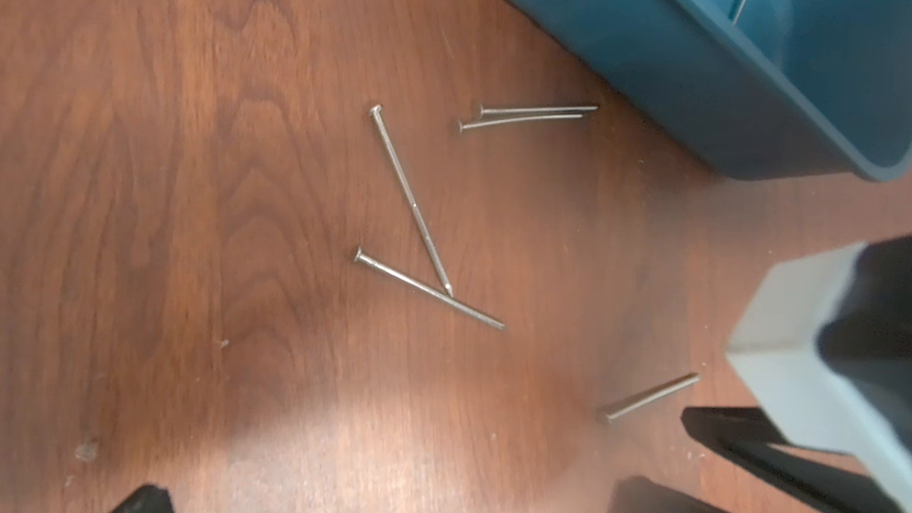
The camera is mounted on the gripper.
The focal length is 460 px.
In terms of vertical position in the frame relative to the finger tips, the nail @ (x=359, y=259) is further up.
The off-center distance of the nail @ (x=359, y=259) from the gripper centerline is 0.014 m to the left.
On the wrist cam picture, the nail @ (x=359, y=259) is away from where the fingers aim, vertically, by 0.002 m up.
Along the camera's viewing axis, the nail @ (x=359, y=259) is 0.168 m out.
